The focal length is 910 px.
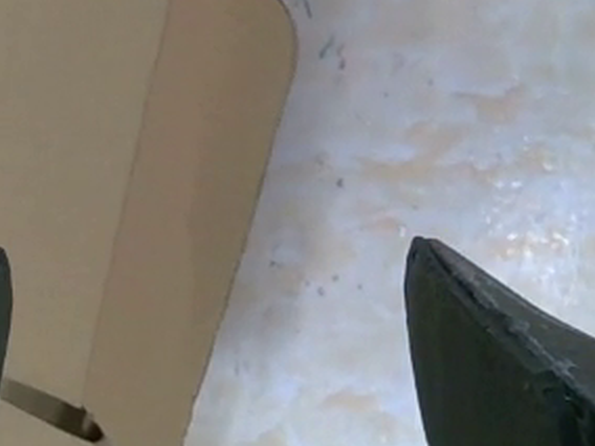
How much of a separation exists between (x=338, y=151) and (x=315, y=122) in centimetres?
1.5

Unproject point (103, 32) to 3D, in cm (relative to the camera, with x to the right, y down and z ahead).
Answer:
(-5.2, -5.1, 23.8)

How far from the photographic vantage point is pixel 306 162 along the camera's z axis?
0.36m

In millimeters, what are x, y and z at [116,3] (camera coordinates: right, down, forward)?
(-48, -58, 233)

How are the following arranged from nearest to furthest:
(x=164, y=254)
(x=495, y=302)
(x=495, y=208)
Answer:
(x=495, y=302), (x=164, y=254), (x=495, y=208)

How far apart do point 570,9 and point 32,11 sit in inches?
8.22

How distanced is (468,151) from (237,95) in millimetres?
136

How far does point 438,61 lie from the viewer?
352 mm

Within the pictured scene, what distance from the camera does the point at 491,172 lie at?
355 mm

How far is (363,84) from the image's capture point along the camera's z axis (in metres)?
0.35

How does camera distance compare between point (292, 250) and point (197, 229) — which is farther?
point (292, 250)

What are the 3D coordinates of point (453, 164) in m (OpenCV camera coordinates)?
(0.060, -0.023, 0.355)

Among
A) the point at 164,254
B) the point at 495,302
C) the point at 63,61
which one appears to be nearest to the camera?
the point at 495,302

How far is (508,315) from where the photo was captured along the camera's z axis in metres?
0.12

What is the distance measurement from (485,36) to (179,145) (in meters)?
0.15

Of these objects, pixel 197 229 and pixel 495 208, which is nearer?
pixel 197 229

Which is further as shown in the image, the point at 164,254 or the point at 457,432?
the point at 164,254

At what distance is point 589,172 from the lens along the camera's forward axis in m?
0.35

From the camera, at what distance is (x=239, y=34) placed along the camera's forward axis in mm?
237

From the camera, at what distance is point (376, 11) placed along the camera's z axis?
1.154ft

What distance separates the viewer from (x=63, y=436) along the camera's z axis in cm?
30.7
